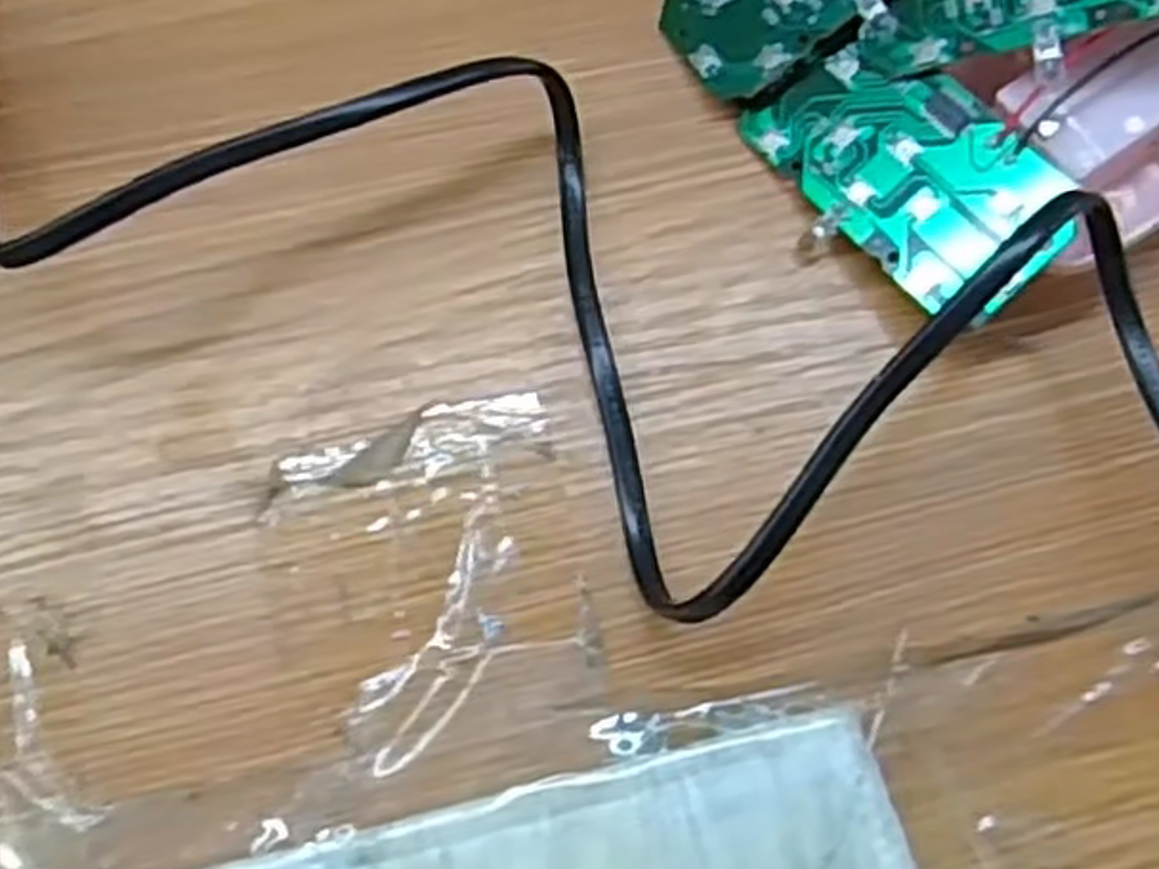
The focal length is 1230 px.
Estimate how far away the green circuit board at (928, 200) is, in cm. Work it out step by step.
Opposite edges: (812, 68), (988, 260)
Physical size ≈ 5.4 cm
Apparent size = √((988 − 812)² + (260 − 68)²) = 260 px
Depth = focal length × physical size ÷ apparent size = 1230 × 5.4 ÷ 260 = 25.5 cm
